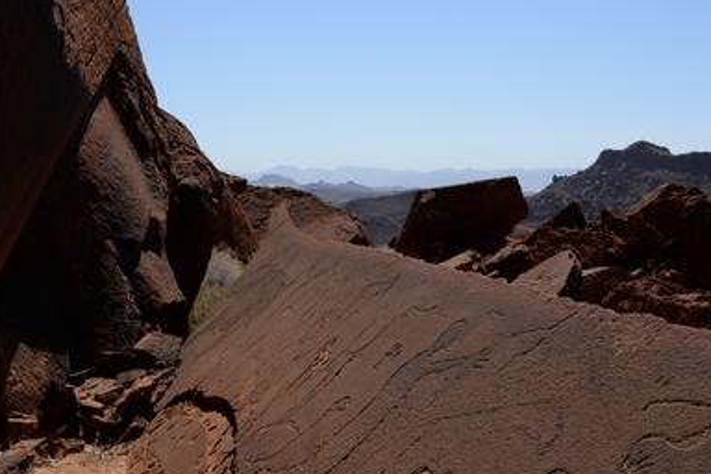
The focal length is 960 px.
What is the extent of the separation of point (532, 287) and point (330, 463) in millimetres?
978

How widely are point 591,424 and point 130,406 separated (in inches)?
172

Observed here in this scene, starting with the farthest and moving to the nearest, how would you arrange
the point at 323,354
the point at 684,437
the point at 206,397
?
1. the point at 206,397
2. the point at 323,354
3. the point at 684,437

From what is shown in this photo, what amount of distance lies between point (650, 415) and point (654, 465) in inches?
6.3

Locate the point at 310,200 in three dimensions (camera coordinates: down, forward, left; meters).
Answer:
(-0.43, 11.54, 0.55)

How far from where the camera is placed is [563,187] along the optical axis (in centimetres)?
5511

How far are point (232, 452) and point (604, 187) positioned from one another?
48.0 m

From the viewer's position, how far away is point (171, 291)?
25.3 feet

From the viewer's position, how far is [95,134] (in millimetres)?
7990

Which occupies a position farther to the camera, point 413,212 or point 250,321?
point 413,212

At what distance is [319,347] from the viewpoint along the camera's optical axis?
4.06 metres

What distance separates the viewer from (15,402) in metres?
6.25

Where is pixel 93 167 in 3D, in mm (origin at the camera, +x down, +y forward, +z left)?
(-553, 7658, 2097)

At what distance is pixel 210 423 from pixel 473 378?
2.03 meters

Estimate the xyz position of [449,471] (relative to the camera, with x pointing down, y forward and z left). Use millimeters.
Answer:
(620, 2511, -247)

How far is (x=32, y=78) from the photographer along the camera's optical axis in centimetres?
224

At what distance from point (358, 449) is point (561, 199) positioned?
4602 centimetres

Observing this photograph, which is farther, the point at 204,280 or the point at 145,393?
the point at 204,280

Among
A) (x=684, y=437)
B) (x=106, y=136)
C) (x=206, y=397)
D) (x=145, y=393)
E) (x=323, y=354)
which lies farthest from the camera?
(x=106, y=136)

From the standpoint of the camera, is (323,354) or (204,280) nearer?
(323,354)

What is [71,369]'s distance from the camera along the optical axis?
22.6ft

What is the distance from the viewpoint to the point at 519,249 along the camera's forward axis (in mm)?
6240

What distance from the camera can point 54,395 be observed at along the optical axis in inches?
256
